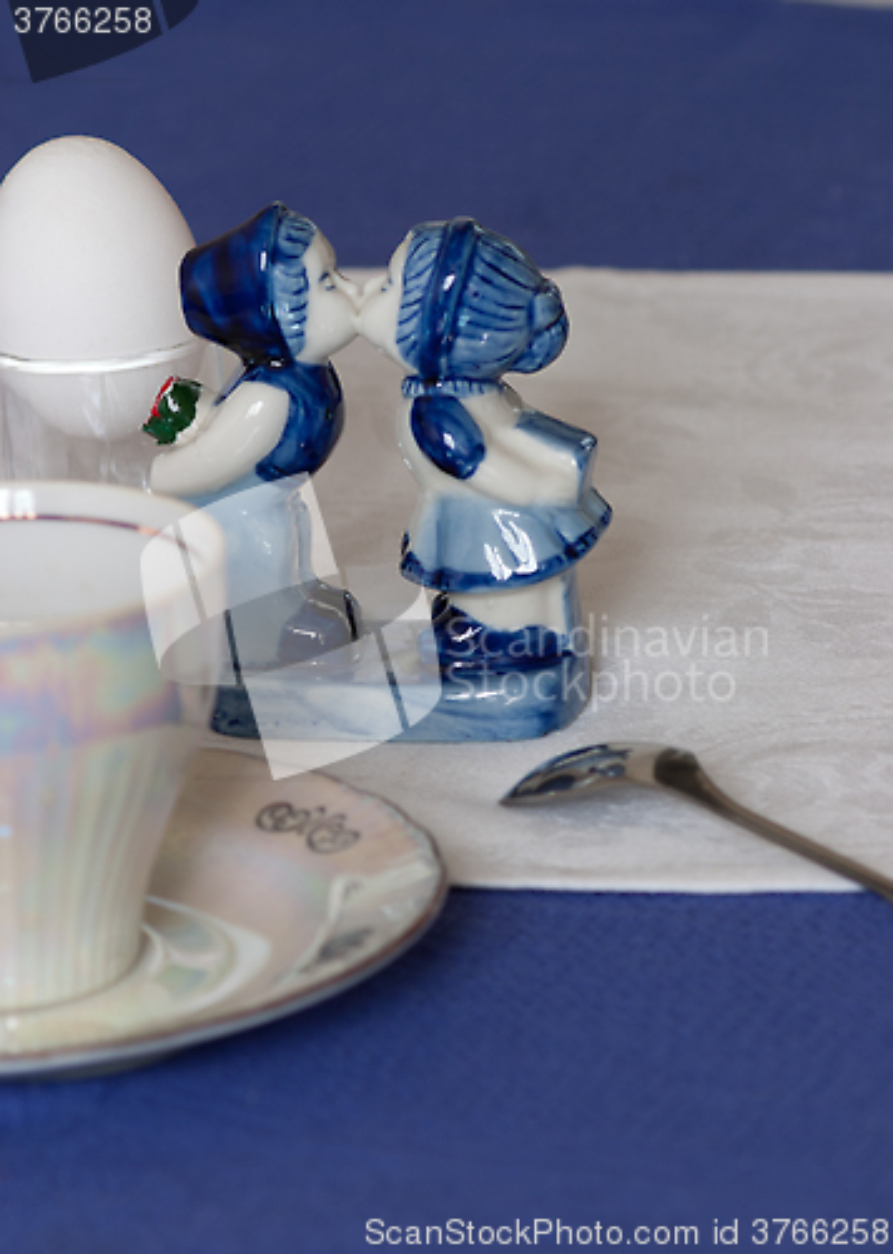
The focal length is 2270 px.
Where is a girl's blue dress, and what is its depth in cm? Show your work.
Position in the image: (490, 522)
Edge pixels: (410, 527), (598, 495)
Apparent span = sqrt((598 - 410)^2 + (527 - 495)^2) = 191 px
Actual span ≈ 4.0 cm
Distance from the camera = focal length * actual span / apparent span = 2270 * 4.0 / 191 = 47.5 cm
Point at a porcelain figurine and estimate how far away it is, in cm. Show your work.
Position in the image: (262, 430)
Edge pixels: (252, 731), (262, 214)
Apparent span = sqrt((262 - 252)^2 + (731 - 214)^2) = 517 px
Actual span ≈ 11.0 cm
Distance from the camera = focal length * actual span / apparent span = 2270 * 11.0 / 517 = 48.3 cm
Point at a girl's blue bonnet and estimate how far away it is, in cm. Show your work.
Position in the image: (475, 304)
Edge pixels: (407, 259), (555, 357)
Apparent span = sqrt((555 - 407)^2 + (357 - 259)^2) = 178 px
Actual span ≈ 3.6 cm
Distance from the camera = focal length * actual span / apparent span = 2270 * 3.6 / 178 = 45.9 cm
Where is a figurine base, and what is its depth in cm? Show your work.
Position in the image: (402, 695)
Edge pixels: (216, 700), (588, 690)
Apparent span = sqrt((588 - 216)^2 + (700 - 690)^2) = 372 px
Actual span ≈ 7.8 cm
Distance from the camera = focal length * actual span / apparent span = 2270 * 7.8 / 372 = 47.6 cm
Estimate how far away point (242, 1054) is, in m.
0.38
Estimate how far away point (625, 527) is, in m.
0.60
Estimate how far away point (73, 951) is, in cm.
37.3
